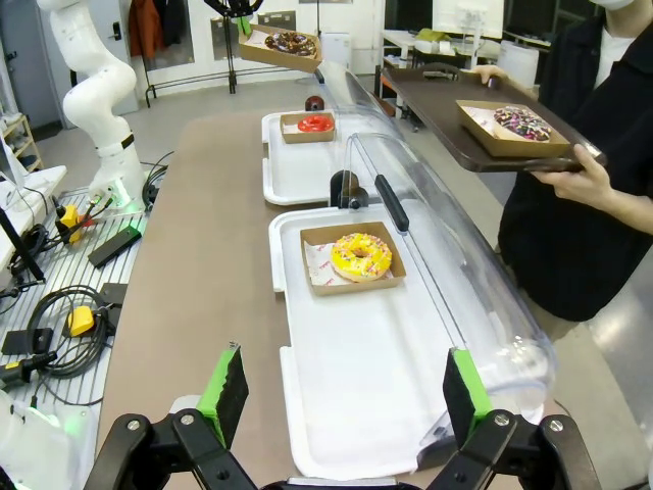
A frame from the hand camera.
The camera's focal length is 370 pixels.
### What's the camera depth reading for pixel column 84, row 414? I need it in millimeters. No need to be exact.
521 millimeters.

### If I drew a straight line from pixel column 315, row 431 to pixel column 159, row 273, how long would it be? I need it in millimeters. No need to be exact.
377 millimeters.

### For my depth test, please say which of pixel column 159, row 273 and pixel column 163, row 365 is the farther object.
Pixel column 159, row 273.

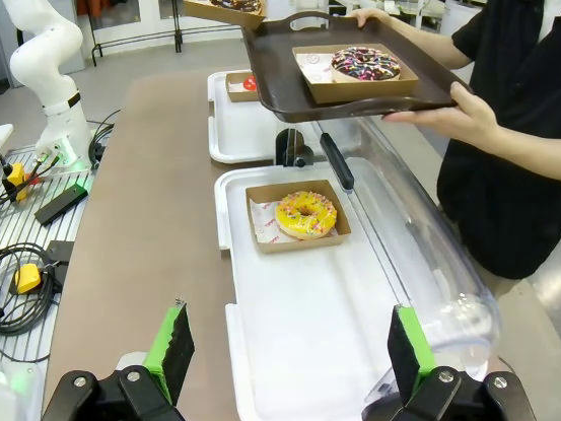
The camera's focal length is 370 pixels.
### What's the camera depth reading for pixel column 140, row 119? I need it in millimeters. No need to be exact.
866 millimeters.

### If I drew a straight line from pixel column 373, row 27 to pixel column 334, row 398, how long would it be? I need it in millimeters. No need to be exact.
664 millimeters.

### For my depth test, please say which of pixel column 334, row 398 and pixel column 373, row 27 is the farther object.
Pixel column 373, row 27.

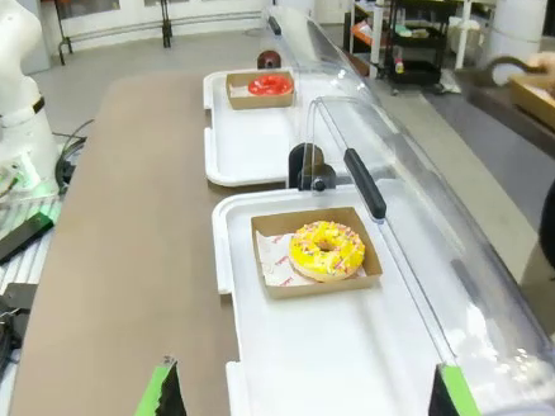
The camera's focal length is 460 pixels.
### What's the camera depth reading for pixel column 157, row 213? I need it in millimeters. No need to be exact.
681 millimeters.

### If I drew a straight line from pixel column 205, row 60 to pixel column 233, row 89, how long would it be? I need it in millimeters. No need to be exact.
2771 millimeters.

### For my depth test, please say which of pixel column 399, row 19 and pixel column 205, row 60 is the farther object.
Pixel column 205, row 60.

